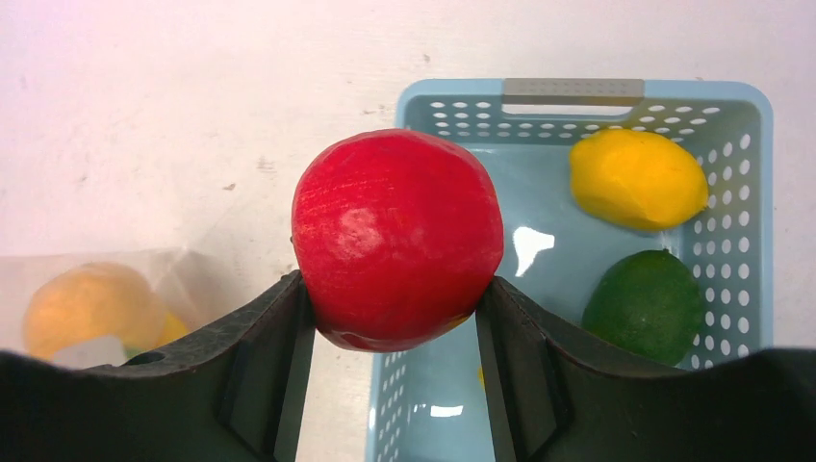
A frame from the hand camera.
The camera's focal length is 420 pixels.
For the red apple, the width is 6.3 centimetres.
From the lens, the red apple is about 11.5 centimetres away.
